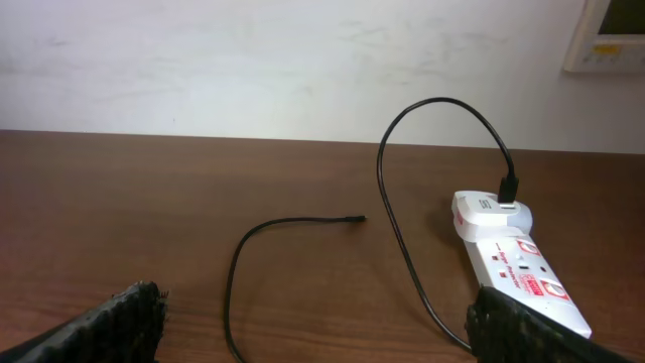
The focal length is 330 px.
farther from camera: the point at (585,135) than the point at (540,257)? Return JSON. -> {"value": true}
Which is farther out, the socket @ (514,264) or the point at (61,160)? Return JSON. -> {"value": "point at (61,160)"}
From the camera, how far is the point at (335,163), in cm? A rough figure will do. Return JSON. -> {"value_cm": 56}
